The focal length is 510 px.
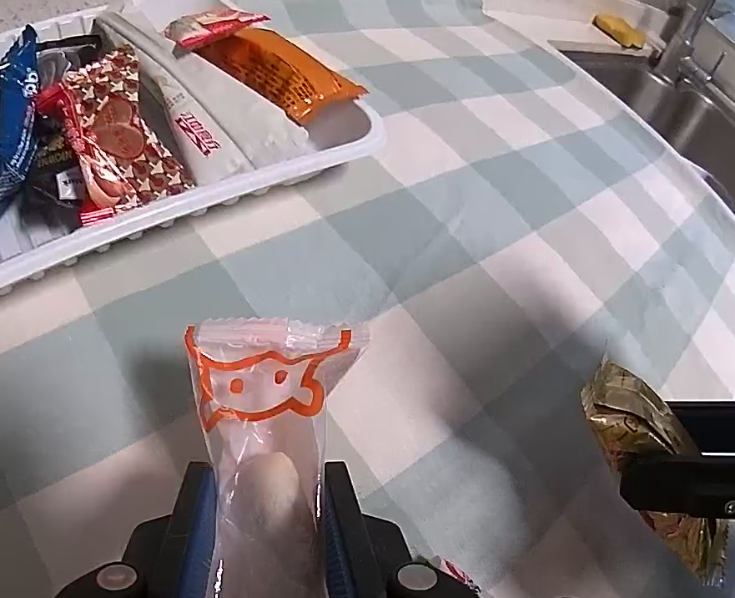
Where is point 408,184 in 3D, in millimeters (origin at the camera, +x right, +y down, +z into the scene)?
(26, -69, 306)

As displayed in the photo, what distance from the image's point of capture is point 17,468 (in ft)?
0.48

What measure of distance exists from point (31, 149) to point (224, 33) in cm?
12.1

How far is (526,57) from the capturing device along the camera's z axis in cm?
51.9

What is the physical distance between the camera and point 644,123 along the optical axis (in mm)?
526

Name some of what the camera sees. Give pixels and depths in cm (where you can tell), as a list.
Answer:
- clear packet (269, 523)
- desk (490, 214): 31.3 cm
- orange bar (282, 76): 26.9 cm

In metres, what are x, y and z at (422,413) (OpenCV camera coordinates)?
(0.024, 0.047, 0.215)

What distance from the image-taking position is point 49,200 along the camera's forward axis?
199mm

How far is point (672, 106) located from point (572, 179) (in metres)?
0.90

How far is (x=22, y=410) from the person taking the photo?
161 millimetres

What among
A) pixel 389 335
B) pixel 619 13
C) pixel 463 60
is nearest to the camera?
pixel 389 335

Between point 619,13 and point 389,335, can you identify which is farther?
point 619,13

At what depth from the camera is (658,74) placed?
915 mm

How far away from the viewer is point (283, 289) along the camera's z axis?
23.2cm

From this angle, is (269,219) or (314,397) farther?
(269,219)

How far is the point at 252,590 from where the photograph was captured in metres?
0.09

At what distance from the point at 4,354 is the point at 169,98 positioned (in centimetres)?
15.3

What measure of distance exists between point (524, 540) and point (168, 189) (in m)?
0.22
